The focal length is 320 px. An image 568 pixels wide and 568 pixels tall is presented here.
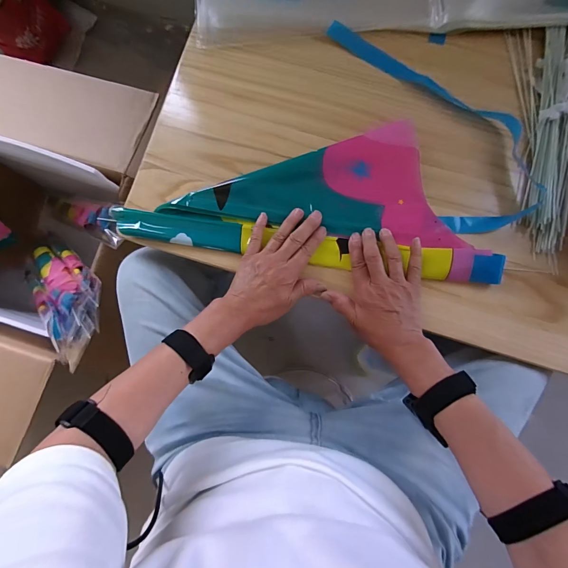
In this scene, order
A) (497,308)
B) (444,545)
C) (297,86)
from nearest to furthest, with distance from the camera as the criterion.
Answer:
(444,545) → (497,308) → (297,86)

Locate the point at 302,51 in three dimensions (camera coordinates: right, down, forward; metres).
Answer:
(0.029, -0.367, 0.509)

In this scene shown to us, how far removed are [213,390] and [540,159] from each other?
55.2cm

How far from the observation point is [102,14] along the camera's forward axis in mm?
1064

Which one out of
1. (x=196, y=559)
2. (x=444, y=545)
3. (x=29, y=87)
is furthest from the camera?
(x=29, y=87)

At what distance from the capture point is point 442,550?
372 mm

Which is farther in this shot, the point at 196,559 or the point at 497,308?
the point at 497,308

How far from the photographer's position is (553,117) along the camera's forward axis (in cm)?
44.4

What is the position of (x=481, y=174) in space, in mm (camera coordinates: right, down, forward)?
(283, -157, 461)

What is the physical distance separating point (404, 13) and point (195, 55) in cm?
32.7

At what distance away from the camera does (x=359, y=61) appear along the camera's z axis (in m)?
0.495

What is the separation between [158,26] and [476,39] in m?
1.058

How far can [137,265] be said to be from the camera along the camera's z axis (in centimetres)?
49.9

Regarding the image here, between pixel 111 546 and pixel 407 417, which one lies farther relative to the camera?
pixel 407 417

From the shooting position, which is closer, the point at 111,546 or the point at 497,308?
the point at 111,546

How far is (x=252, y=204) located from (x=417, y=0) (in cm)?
39.9

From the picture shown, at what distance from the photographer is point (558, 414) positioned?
3.316 ft

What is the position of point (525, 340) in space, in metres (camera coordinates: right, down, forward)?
(0.320, 0.075, 0.427)

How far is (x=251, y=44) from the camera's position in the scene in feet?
1.669

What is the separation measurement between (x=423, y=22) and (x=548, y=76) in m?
0.196

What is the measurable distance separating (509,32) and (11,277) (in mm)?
1282

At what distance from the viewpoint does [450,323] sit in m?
0.438

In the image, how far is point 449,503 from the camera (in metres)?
0.384
